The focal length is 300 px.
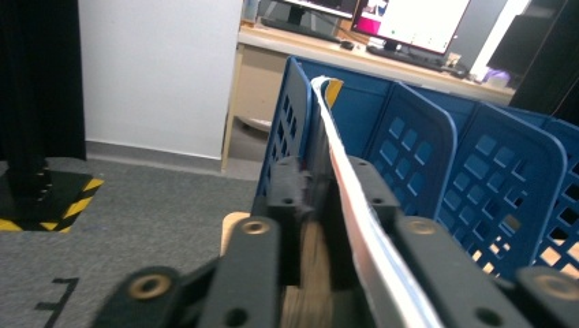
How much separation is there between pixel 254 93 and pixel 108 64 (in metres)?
0.634

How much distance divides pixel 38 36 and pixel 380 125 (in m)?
1.232

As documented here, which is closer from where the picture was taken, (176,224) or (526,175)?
(526,175)

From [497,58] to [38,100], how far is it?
259.3cm

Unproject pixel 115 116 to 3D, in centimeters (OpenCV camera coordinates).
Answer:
(-81.9, -22.0, 137.8)

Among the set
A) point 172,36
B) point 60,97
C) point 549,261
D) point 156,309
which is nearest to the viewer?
point 156,309

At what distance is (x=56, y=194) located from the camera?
45.76 inches

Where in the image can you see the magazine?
(355, 205)

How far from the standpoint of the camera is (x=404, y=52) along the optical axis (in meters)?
1.820

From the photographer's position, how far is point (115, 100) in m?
1.337

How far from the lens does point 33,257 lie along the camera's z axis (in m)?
0.937

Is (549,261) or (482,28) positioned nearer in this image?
(549,261)

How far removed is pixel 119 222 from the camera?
1.134m

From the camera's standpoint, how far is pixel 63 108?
1.107 meters

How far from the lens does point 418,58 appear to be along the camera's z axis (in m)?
1.776

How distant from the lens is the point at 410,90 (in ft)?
0.662

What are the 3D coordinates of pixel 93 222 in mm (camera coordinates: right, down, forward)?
(-740, 218, 1105)

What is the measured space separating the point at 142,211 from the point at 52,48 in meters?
0.655
